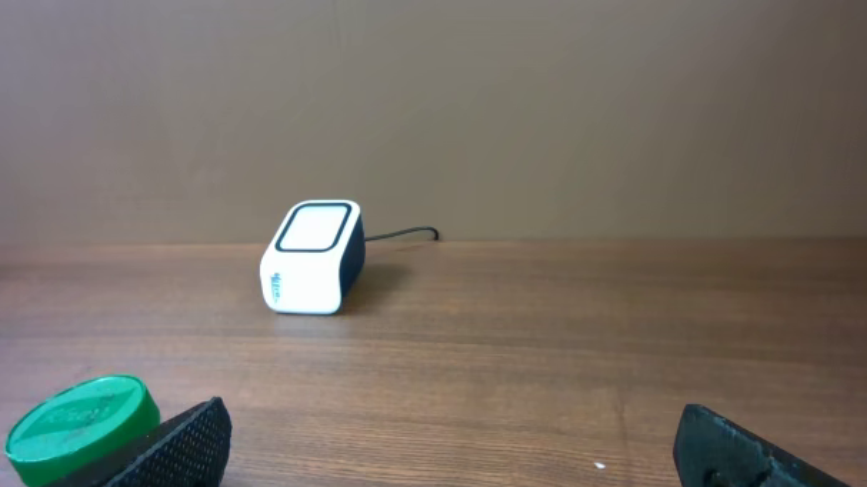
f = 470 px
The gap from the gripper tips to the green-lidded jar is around 257 mm.
